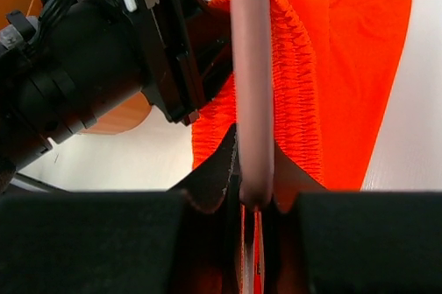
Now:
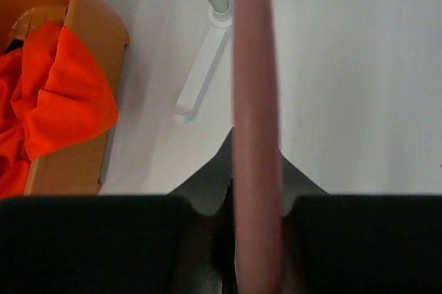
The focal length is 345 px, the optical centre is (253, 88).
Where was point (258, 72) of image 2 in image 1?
moved
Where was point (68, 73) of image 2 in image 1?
out of view
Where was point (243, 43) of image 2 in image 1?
moved
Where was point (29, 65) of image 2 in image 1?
out of view
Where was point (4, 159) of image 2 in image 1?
hidden
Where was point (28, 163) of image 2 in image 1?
hidden
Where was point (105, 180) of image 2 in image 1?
hidden
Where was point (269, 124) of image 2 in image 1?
moved
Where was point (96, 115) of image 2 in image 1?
hidden
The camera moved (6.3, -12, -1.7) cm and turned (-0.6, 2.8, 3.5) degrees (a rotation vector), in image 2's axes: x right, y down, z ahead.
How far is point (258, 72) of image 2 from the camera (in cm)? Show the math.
In image 1: it moved, so can't triangulate
Depth by eye ≈ 6.5 cm
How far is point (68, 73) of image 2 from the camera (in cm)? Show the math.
In image 1: out of view, so can't triangulate
Depth by eye ≈ 41.5 cm
